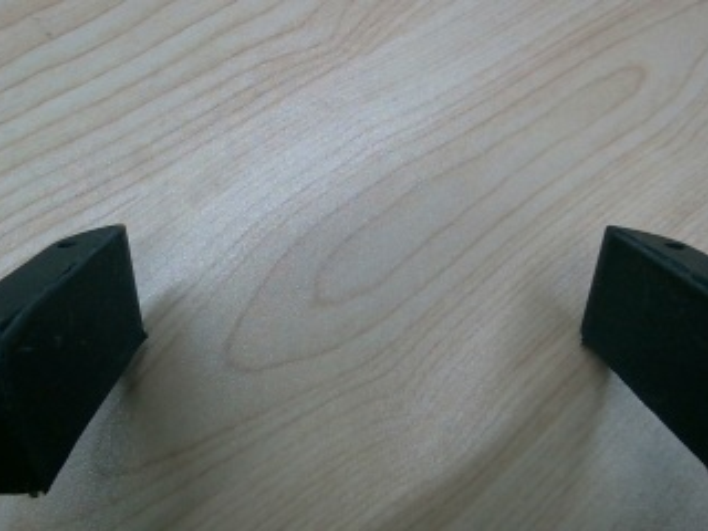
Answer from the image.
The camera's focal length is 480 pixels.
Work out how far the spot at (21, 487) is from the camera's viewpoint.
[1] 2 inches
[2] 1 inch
1
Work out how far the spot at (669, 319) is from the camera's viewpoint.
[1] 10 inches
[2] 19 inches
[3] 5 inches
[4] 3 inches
4
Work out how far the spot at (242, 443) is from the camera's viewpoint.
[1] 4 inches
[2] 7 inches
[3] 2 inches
1
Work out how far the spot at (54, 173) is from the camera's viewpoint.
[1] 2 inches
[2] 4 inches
2
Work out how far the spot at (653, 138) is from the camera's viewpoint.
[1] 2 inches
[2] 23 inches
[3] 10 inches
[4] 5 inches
4
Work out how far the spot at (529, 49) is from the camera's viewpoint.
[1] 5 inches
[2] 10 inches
1
